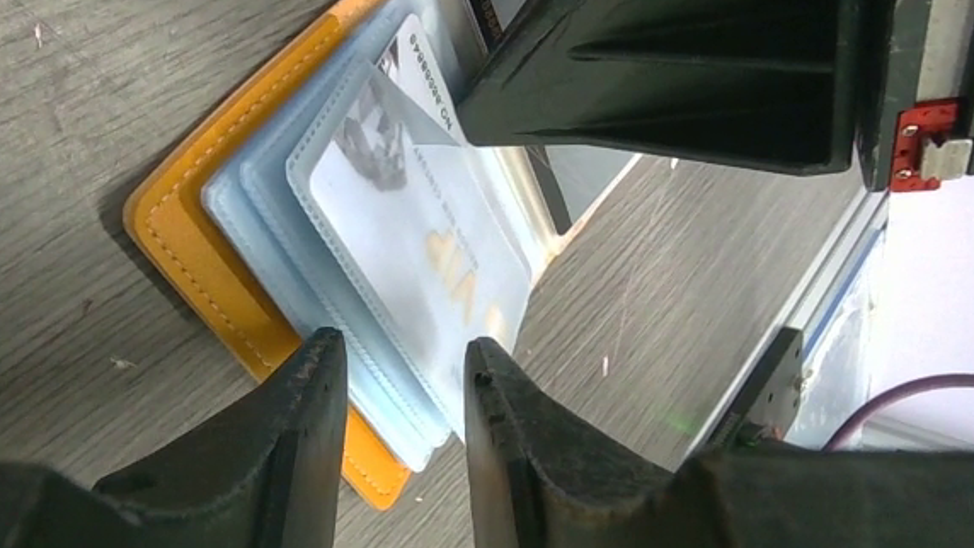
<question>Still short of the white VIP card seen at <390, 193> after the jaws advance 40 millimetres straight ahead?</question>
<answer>no</answer>
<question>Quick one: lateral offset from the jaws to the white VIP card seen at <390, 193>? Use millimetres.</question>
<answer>left 2</answer>
